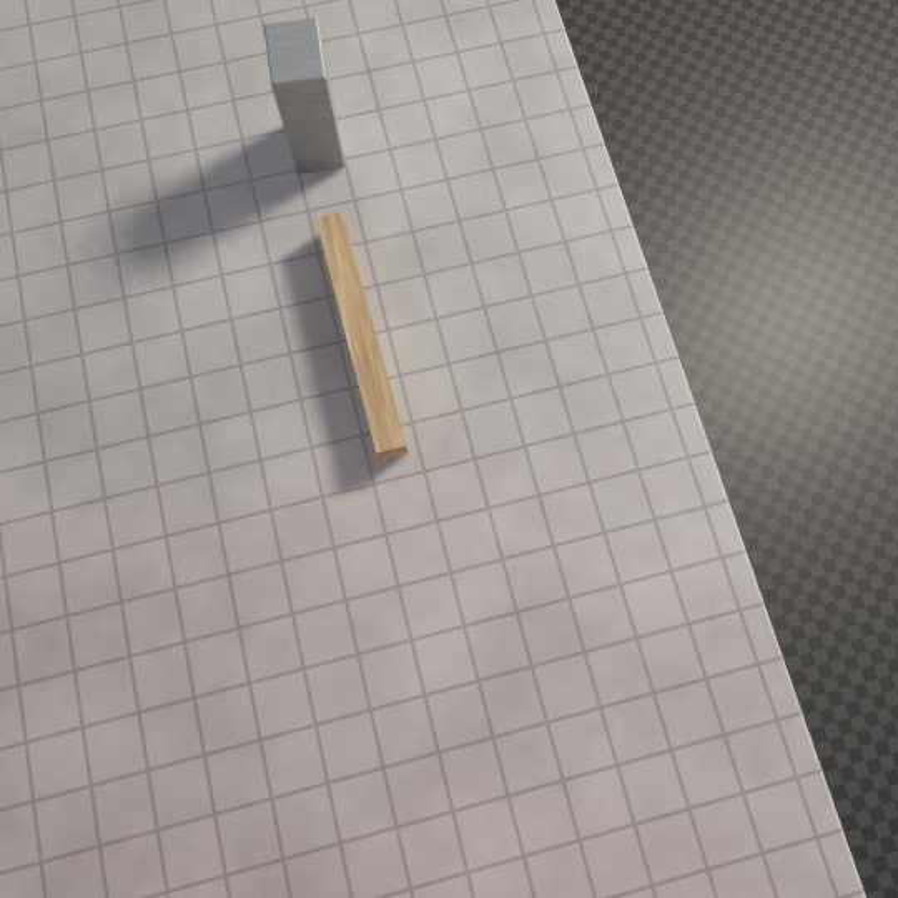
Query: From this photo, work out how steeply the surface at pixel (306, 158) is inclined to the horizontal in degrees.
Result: ~90°.
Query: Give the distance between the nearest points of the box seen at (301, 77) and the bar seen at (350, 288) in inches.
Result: ~1.4 inches.
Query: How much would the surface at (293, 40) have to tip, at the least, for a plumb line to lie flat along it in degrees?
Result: ~90°.
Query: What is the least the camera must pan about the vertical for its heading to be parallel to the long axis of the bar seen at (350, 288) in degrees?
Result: ~17°.
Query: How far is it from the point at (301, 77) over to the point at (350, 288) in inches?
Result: ~3.9 inches.
